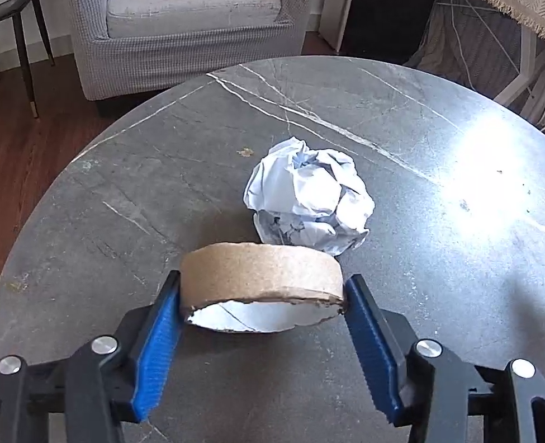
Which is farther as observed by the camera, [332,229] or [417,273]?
[417,273]

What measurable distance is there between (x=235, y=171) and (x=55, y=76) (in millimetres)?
1362

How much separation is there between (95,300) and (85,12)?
31.80 inches

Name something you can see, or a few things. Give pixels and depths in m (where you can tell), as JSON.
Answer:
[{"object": "cardboard ring", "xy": [262, 274]}, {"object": "round table", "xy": [491, 316], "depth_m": 0.144}]

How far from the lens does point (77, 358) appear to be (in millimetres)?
68

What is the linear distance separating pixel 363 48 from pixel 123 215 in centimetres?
152.8

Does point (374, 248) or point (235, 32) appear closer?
point (374, 248)

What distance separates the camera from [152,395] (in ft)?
0.241

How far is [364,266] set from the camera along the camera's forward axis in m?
0.156

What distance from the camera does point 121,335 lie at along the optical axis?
8.1 cm

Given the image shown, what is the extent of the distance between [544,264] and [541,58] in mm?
1079

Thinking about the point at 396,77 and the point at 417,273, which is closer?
the point at 417,273

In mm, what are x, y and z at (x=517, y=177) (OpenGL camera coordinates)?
(189, 29, -214)

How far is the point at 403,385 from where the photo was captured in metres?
0.070

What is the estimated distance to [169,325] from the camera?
0.096 m

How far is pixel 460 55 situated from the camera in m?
1.251

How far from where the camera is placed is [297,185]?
13.2 centimetres

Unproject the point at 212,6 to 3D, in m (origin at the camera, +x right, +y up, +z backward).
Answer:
(-0.155, 0.551, -0.752)
